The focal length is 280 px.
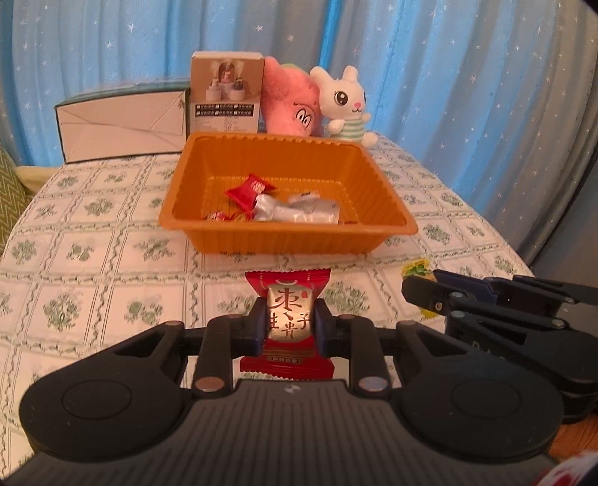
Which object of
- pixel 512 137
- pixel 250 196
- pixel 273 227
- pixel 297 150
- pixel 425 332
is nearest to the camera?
pixel 425 332

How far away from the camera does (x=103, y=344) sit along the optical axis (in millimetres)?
198

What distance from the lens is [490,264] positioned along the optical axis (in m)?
0.359

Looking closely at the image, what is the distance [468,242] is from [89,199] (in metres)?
0.605

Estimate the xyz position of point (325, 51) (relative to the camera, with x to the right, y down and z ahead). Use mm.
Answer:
(89, -484, 612)

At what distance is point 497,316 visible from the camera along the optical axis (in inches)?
3.95

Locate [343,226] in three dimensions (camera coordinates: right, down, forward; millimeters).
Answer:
(51, -10, 274)

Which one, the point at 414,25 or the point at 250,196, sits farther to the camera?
the point at 414,25

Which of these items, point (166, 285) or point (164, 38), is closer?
point (166, 285)

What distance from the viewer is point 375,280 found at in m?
0.309

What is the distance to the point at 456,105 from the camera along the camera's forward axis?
717 millimetres

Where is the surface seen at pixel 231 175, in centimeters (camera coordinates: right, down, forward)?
(-9.4, -9.5, 42.0)

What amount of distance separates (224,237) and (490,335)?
0.804ft

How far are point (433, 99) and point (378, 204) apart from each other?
638 millimetres

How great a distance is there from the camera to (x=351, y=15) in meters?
0.535

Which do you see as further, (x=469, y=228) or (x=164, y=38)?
(x=164, y=38)

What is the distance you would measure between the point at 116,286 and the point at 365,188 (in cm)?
34.4

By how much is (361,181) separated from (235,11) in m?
0.613

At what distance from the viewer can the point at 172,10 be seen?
1.838ft

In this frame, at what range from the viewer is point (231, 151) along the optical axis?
1.312 feet

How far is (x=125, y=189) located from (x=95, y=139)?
16.3 cm

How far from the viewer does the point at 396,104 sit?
2.490ft

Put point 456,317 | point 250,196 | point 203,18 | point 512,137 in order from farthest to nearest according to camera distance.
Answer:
1. point 512,137
2. point 203,18
3. point 250,196
4. point 456,317
